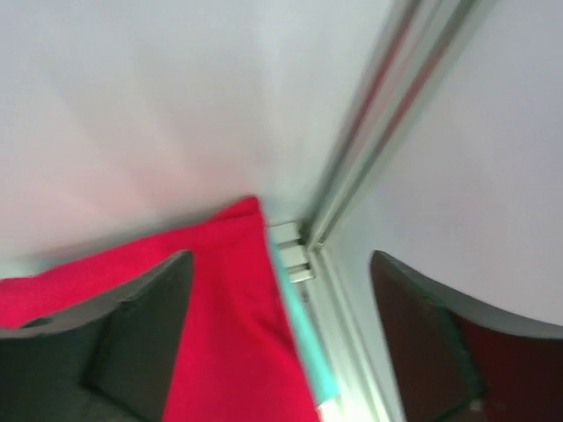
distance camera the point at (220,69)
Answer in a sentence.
Relative to the camera, the point at (220,69) sits at a depth of 17.3 centimetres.
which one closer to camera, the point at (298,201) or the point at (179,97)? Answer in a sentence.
Measured from the camera, the closer of the point at (298,201) and the point at (179,97) is the point at (179,97).
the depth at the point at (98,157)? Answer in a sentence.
The scene depth at the point at (98,157) is 20.6 centimetres.
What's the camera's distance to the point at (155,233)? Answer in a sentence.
The z-distance from the camera to the point at (155,233) is 32.7 centimetres.
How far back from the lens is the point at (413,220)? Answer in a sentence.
The z-distance from the camera to the point at (413,220) is 22.1 centimetres.
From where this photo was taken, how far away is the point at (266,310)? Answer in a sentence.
The point at (266,310) sits 31.1 centimetres from the camera.
